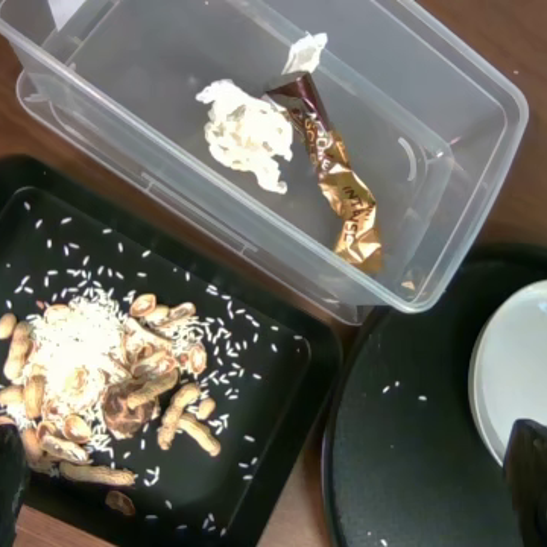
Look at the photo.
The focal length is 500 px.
For the jaws to reach the round black tray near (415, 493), they need to travel 11.7 cm right, 25.9 cm down and 20.7 cm forward.
